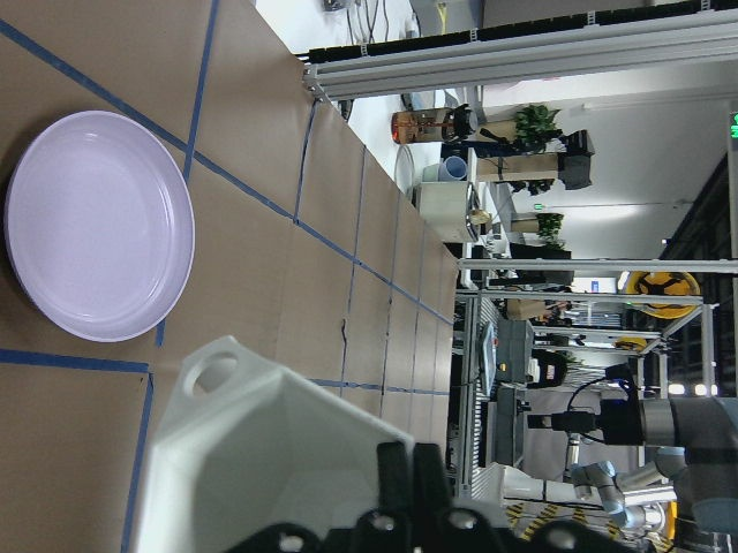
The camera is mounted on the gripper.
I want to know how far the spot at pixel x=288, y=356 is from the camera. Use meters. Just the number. 0.796
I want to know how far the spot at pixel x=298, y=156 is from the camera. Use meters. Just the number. 0.806
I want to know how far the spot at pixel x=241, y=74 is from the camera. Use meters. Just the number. 0.669
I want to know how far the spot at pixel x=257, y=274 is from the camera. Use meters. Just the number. 0.714
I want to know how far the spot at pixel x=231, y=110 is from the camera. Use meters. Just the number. 0.650
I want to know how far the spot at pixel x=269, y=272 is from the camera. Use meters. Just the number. 0.739
